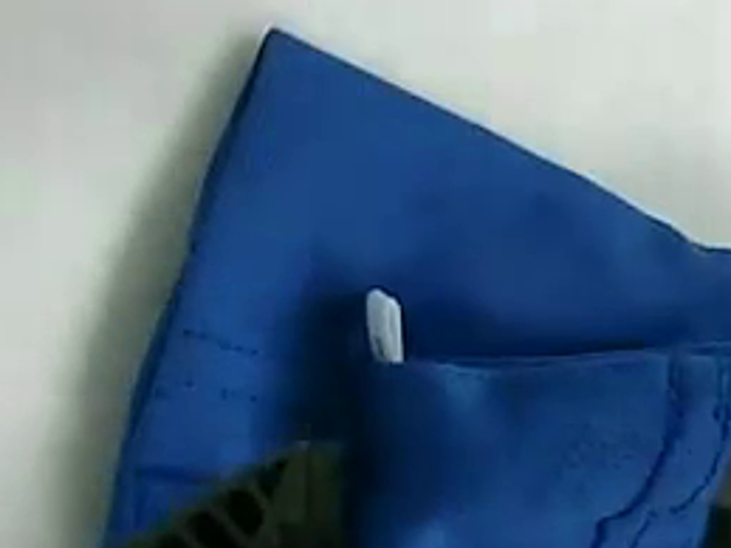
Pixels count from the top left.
Looking through the camera, the spot at pixel (489, 264) is about 0.199 meters away.
The distance between the lens and the spot at pixel (681, 114) is 0.217 meters.
The distance separating the spot at pixel (77, 4) and the spot at pixel (244, 272) is roughly 0.045 meters.
